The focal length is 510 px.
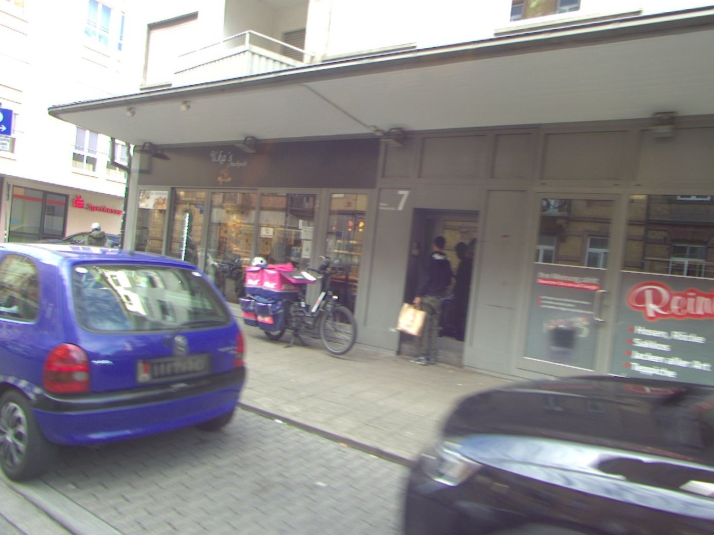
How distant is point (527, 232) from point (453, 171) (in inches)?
56.9

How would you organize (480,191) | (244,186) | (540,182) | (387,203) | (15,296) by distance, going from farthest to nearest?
(244,186) → (387,203) → (480,191) → (540,182) → (15,296)

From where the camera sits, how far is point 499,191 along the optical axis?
7.06 metres

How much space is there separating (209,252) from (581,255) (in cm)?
738

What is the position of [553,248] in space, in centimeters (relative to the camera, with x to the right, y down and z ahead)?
(351, -33, 889)

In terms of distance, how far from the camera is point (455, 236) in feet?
31.4

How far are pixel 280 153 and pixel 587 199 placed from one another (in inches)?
213

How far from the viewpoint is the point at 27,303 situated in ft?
12.4

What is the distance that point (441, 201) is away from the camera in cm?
755

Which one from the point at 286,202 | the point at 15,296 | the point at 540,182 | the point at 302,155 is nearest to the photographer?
the point at 15,296

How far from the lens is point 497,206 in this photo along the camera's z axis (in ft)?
23.1

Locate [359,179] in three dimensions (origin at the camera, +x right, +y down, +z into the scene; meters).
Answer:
(0.06, -1.40, 8.44)

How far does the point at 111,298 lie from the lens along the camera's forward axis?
443 cm

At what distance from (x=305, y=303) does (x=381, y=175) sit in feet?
7.58

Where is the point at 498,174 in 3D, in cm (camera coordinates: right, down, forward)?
(200, -126, 712)

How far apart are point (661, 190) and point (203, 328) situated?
5.41m

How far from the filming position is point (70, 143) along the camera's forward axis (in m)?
23.7

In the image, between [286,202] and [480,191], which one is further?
[286,202]

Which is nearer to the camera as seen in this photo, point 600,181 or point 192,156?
point 600,181

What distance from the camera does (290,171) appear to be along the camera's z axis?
30.6 ft

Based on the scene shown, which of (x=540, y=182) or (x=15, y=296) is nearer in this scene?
(x=15, y=296)

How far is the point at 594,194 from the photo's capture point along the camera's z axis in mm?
6325

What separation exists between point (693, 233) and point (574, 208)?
342 cm
